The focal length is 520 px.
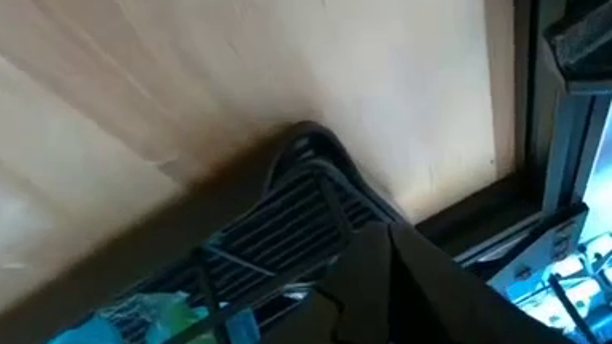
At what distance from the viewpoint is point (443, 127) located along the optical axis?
0.15 m

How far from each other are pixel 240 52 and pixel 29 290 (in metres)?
0.09

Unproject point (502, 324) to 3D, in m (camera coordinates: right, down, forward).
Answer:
(0.025, 0.019, 0.064)

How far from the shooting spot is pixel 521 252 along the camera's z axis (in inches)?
8.64

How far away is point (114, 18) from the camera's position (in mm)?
88

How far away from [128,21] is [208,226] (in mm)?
61

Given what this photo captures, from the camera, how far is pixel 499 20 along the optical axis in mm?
122

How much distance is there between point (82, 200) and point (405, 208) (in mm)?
112

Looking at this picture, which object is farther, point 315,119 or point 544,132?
point 544,132

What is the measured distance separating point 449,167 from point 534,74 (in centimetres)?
4.9

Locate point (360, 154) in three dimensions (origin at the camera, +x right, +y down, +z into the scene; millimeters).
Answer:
(16, -5, 149)

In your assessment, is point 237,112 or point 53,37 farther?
point 237,112

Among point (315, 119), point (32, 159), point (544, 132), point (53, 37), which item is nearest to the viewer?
point (53, 37)

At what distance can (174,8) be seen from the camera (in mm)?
91

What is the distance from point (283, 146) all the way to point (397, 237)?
44 millimetres

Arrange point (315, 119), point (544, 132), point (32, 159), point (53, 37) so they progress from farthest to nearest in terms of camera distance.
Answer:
point (544, 132), point (315, 119), point (32, 159), point (53, 37)

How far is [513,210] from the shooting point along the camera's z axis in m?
0.20

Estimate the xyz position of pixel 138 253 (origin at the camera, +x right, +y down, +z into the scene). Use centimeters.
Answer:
(-4.5, 2.2, 14.4)

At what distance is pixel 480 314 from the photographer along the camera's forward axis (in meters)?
0.07

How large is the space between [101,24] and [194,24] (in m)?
0.02

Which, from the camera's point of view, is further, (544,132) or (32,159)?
(544,132)

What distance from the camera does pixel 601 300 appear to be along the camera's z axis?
3674 mm

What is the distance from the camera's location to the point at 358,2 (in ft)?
0.34
